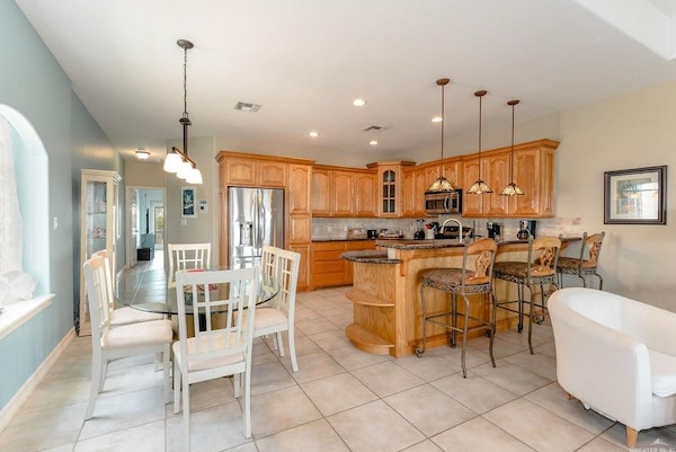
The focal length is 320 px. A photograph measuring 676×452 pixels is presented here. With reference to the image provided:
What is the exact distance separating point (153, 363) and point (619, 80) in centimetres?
517

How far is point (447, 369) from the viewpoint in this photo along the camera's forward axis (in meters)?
2.72

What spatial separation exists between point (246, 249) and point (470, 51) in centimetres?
379

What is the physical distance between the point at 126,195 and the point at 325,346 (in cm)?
706

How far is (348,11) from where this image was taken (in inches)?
85.3

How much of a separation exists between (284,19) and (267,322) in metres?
2.26

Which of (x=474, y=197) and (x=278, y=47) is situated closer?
(x=278, y=47)

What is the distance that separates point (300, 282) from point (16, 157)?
375 centimetres

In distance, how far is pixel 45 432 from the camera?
1.87 meters

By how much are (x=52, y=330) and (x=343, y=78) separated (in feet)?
11.4

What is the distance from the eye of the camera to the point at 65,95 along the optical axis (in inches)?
122

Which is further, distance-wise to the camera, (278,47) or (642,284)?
(642,284)

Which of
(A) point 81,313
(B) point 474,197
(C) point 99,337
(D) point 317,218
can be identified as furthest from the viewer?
(D) point 317,218

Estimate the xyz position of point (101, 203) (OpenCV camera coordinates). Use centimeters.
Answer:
(-274, -26, 369)

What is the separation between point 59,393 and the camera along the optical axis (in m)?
2.27

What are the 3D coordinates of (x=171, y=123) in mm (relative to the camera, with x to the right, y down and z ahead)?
(-2466, -1520, 4713)

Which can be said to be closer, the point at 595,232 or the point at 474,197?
the point at 595,232

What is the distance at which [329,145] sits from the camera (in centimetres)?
603

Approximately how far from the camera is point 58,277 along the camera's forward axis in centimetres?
285

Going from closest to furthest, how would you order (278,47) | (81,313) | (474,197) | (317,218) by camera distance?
(278,47), (81,313), (474,197), (317,218)

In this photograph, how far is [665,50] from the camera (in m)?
2.74

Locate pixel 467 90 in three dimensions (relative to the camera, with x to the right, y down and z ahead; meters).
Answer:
(1.39, -1.46, 3.48)

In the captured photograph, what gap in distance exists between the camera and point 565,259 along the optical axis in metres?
3.62
